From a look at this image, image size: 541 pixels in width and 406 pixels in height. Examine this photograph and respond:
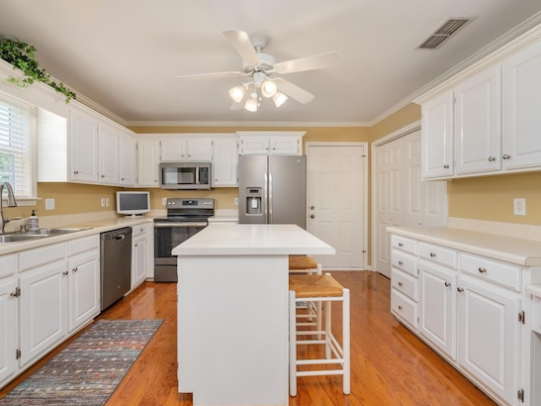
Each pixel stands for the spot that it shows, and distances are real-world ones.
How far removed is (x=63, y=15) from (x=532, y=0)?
3153 mm

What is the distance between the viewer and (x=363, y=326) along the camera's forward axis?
274 cm

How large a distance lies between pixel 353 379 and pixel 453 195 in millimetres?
2074

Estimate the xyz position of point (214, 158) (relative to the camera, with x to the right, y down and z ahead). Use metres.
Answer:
(-0.89, -0.69, 4.46)

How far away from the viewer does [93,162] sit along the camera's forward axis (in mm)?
3185

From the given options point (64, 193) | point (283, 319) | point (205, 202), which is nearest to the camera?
point (283, 319)

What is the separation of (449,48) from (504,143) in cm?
112

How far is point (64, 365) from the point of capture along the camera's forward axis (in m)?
1.97

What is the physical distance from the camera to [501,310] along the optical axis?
1609 millimetres

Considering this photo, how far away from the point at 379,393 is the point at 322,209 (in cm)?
326

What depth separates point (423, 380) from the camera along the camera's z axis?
6.31 ft

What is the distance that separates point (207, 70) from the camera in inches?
111

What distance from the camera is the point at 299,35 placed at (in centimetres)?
227

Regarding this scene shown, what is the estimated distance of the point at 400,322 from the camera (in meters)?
2.80

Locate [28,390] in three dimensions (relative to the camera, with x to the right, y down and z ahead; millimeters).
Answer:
(-1512, 1168, 1708)

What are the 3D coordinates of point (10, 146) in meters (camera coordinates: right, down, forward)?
(-2.27, -0.50, 2.41)

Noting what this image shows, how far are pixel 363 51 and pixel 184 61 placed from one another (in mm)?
1620

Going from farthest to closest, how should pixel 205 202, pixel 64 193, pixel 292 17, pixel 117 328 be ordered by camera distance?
pixel 205 202 > pixel 64 193 > pixel 117 328 > pixel 292 17

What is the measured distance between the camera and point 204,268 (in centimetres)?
162

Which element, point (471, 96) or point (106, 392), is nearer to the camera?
point (106, 392)

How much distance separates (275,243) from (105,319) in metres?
2.16

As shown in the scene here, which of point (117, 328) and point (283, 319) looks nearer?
point (283, 319)

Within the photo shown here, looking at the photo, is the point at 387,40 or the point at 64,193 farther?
the point at 64,193
